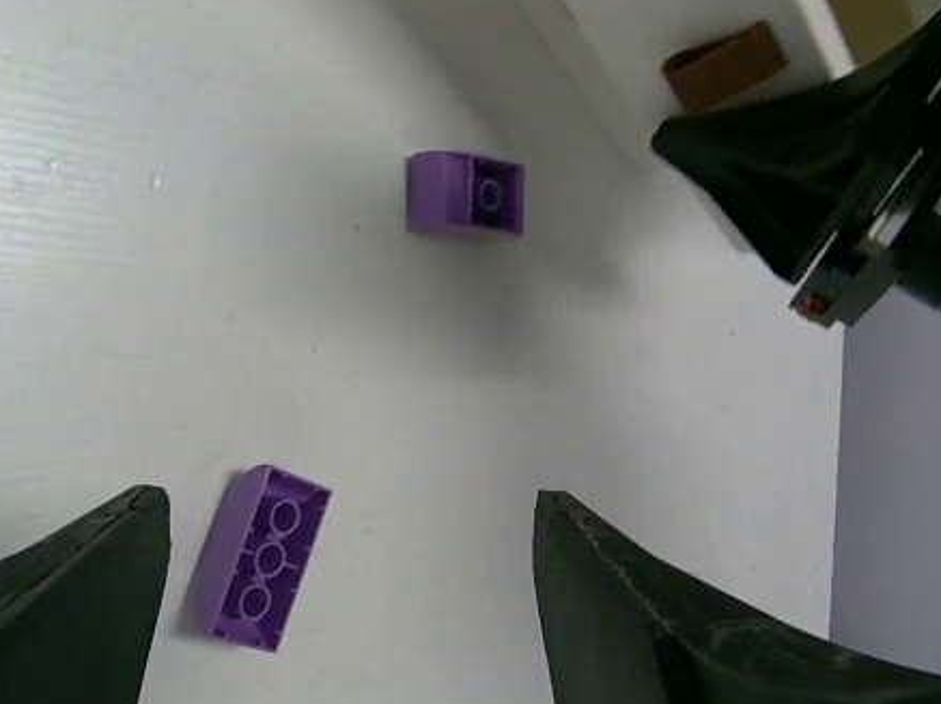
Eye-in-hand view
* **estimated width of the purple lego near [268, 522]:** 3.8 cm.
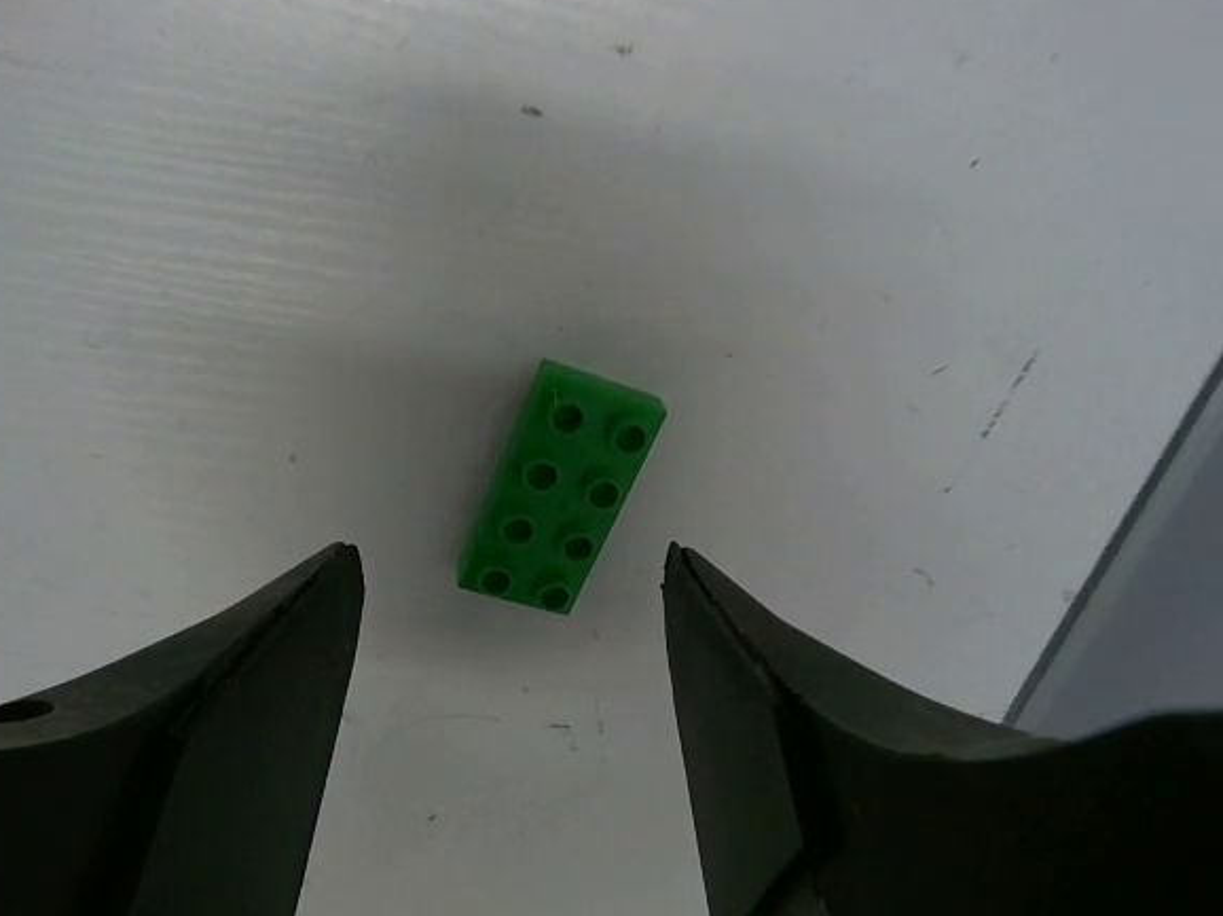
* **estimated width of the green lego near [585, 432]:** 3.1 cm.
